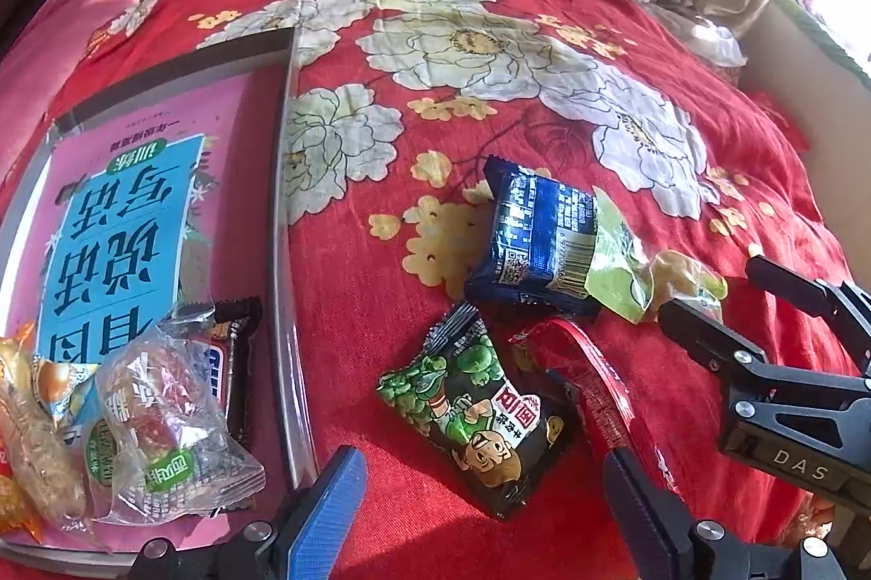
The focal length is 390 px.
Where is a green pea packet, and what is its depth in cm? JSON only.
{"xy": [501, 436], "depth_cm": 13.4}
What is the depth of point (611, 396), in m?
0.137
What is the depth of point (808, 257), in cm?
24.1
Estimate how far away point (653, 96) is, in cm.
23.5
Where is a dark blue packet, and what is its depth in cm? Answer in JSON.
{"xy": [544, 222], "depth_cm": 16.2}
